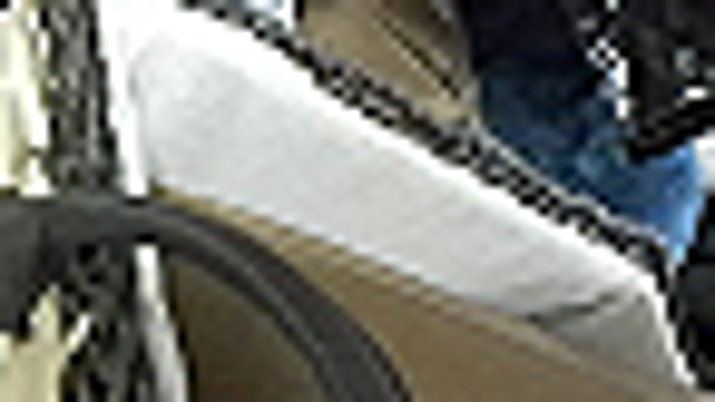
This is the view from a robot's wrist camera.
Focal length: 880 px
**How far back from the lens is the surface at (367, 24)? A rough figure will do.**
21 in

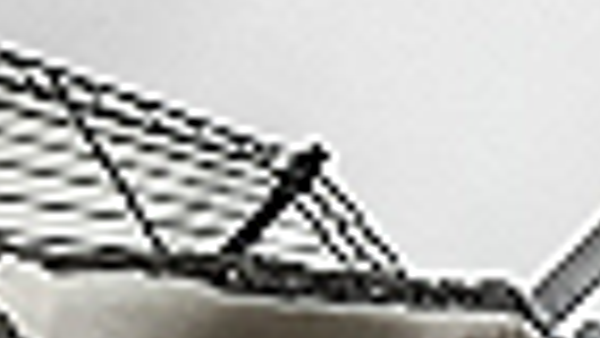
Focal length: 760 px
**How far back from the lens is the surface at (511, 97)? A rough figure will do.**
42 in

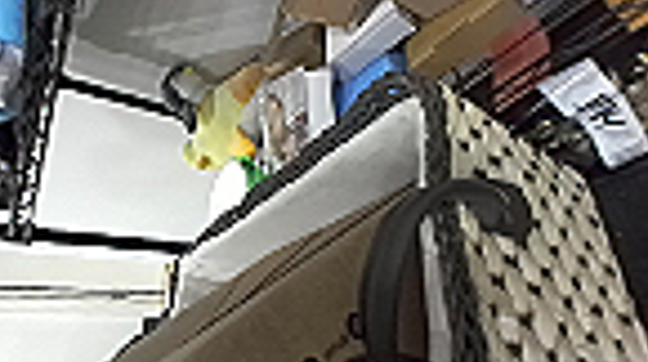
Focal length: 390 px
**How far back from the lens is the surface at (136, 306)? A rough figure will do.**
112 in

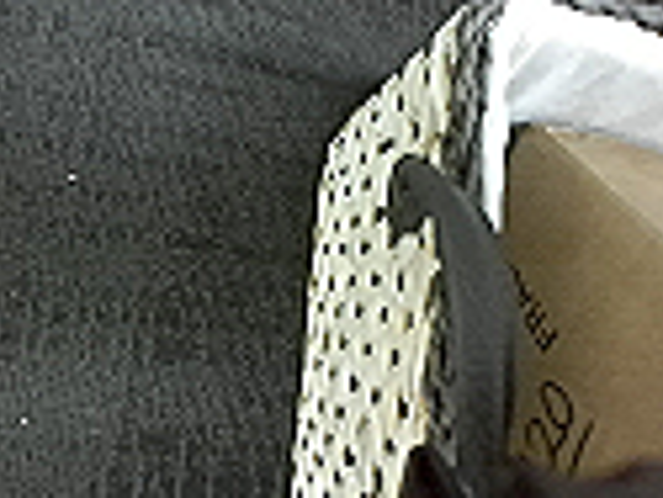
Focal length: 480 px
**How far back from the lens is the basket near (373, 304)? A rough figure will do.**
8 in

